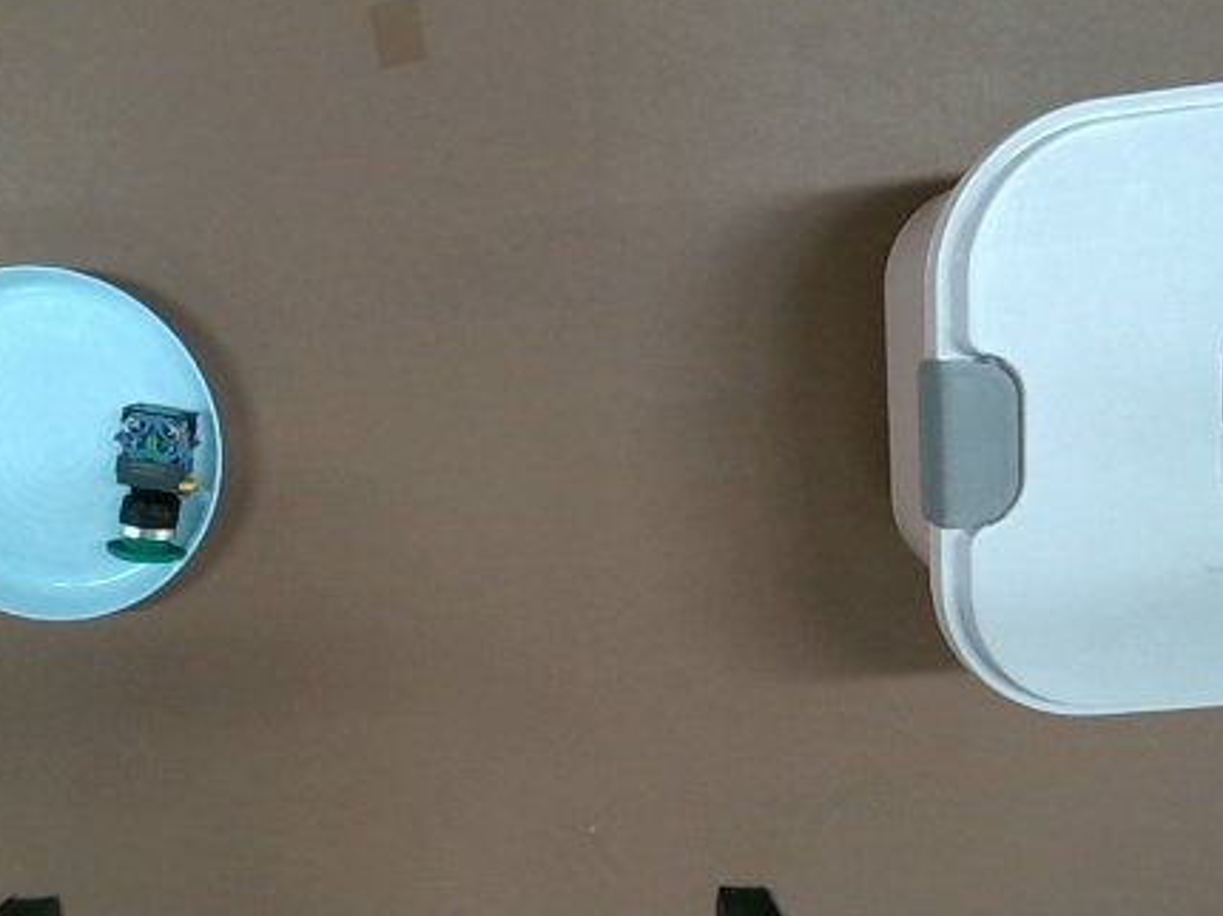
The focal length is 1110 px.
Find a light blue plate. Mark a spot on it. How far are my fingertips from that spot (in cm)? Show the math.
Where the fingertips would meet: pixel (397, 912), depth ≈ 16.4 cm
Light blue plate: pixel (7, 382), depth ≈ 57.5 cm
Ahead = object depth - fingertip depth = 57.5 - 16.4 = 41.1 cm
Right of the fingertips ≈ -23.0 cm
Down from the fingertips ≈ -12.2 cm
Straight-line distance = √(ahead² + right² + down²) = √(41.1² + (-23.0)² + (-12.2)²) = 48.7 cm
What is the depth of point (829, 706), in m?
0.600
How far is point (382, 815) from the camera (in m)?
0.624
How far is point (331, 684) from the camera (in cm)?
60.8
